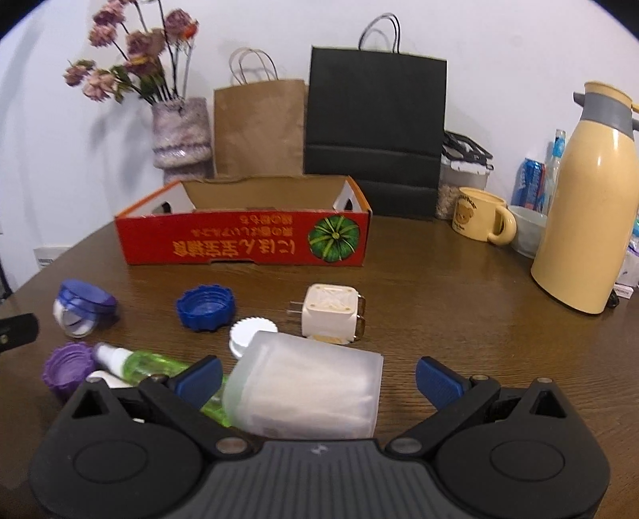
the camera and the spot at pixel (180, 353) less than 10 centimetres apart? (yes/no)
No
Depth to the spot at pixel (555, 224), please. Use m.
0.298 metres
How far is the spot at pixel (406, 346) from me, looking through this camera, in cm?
24.2 centimetres
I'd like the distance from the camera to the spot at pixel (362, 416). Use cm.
14.3 centimetres
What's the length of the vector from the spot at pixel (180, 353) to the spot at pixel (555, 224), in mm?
457 millimetres
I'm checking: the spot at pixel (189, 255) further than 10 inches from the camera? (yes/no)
Yes
